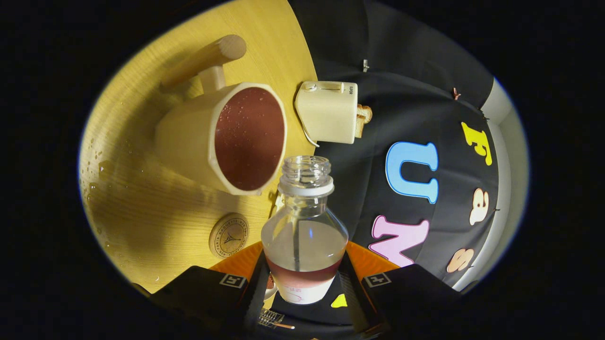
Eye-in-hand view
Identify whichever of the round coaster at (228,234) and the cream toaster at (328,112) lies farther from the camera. the cream toaster
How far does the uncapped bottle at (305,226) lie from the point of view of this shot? 9.3 cm
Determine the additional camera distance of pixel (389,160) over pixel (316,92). 29.8 cm
